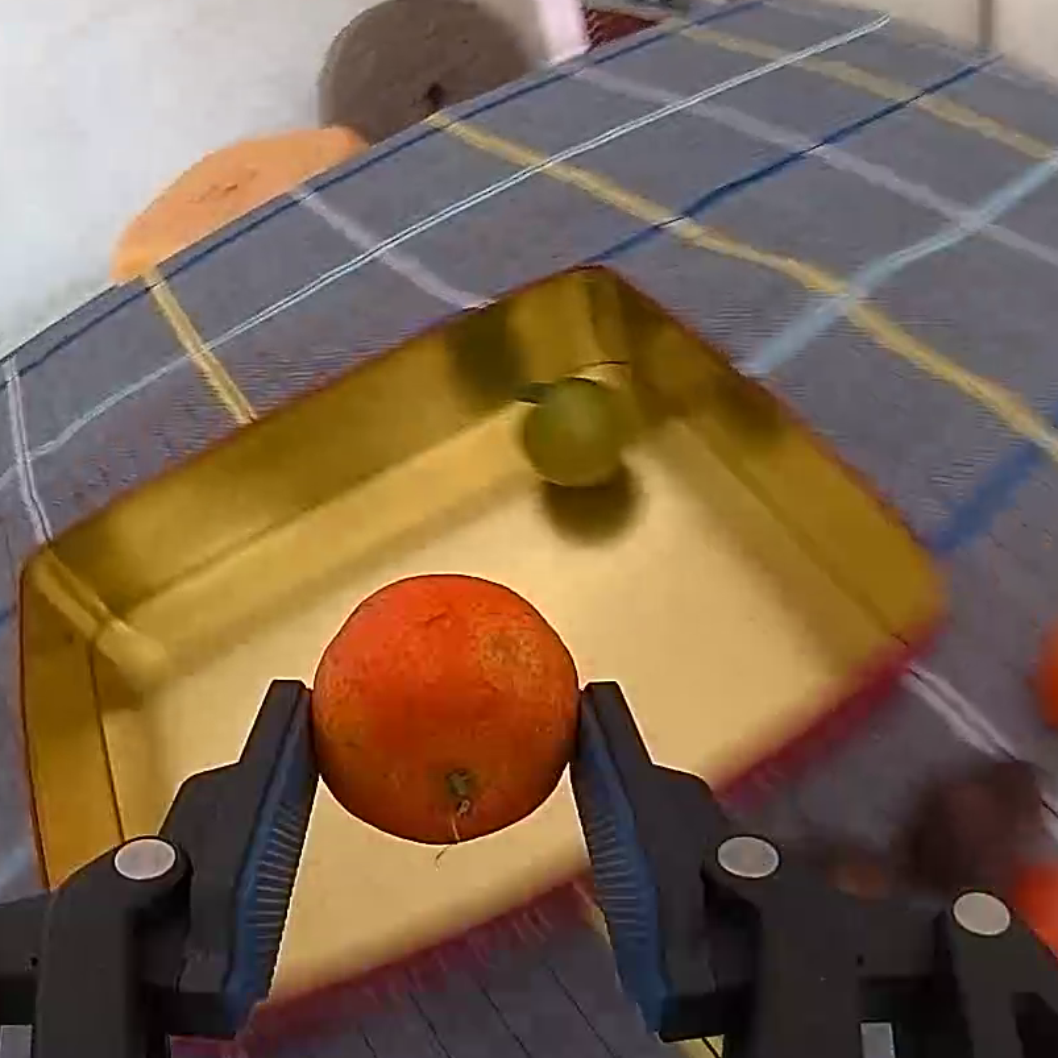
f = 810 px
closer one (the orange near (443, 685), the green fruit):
The orange
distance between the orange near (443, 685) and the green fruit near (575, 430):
16.2 cm
